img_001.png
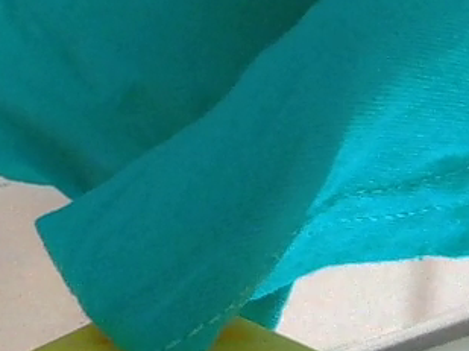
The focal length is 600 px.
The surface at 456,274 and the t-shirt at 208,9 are 14.9 centimeters apart.
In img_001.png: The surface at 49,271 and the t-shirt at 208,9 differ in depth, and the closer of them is the t-shirt at 208,9.
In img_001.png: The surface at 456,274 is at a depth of 25.5 centimeters.
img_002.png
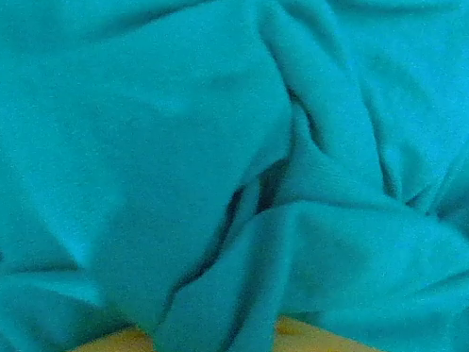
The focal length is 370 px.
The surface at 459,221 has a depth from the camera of 10.5 centimeters.
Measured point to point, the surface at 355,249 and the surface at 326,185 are 1.5 centimeters apart.
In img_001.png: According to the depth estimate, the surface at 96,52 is 18.8 centimeters from the camera.
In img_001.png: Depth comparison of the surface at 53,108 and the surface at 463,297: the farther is the surface at 463,297.
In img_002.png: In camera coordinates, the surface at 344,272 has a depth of 8.1 centimeters.
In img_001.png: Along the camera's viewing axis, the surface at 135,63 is 19.1 centimeters out.
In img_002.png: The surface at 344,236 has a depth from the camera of 8.0 centimeters.
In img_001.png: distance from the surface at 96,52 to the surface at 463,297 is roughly 18.0 centimeters
